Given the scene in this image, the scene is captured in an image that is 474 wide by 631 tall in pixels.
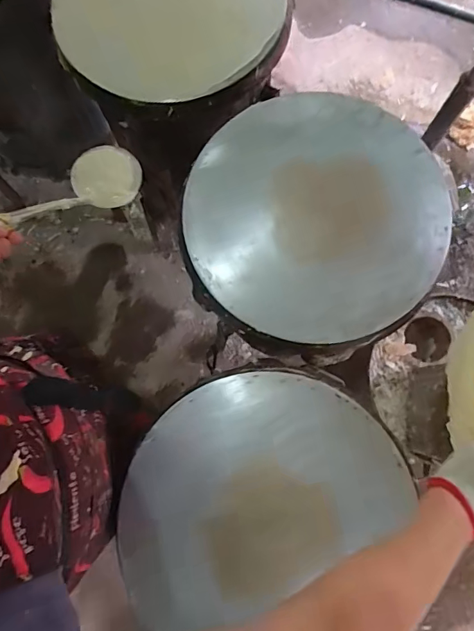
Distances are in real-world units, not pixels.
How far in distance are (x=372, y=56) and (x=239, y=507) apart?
172.6 cm

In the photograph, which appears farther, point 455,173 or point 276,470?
point 455,173

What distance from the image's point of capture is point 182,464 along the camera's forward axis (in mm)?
592

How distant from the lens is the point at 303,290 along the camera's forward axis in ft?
2.119

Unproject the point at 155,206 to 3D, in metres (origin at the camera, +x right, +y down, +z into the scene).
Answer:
(-0.204, -0.275, 1.089)

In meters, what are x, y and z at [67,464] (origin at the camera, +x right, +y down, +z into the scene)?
(-0.181, 0.159, 0.463)

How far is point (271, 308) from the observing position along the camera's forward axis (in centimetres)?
63.6

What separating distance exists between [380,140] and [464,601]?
135.8 cm

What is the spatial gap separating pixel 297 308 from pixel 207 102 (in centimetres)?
38.5

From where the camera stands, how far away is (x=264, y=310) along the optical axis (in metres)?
0.634

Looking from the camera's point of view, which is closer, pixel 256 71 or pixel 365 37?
pixel 256 71

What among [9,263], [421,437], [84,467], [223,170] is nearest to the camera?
[84,467]

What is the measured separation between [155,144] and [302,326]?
18.80 inches

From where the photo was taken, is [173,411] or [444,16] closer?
[173,411]

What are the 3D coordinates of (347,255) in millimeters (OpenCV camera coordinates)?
(167, -91, 656)

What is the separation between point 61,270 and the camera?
1.498 meters

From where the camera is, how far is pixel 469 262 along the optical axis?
1.505 m

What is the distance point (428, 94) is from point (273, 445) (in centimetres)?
160.2

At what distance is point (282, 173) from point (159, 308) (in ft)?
2.869

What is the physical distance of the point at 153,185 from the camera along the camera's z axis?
995 mm

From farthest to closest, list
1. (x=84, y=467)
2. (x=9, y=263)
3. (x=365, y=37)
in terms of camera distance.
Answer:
(x=365, y=37), (x=9, y=263), (x=84, y=467)

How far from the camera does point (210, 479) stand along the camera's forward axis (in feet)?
1.919

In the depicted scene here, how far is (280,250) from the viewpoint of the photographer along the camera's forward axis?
66.0 cm
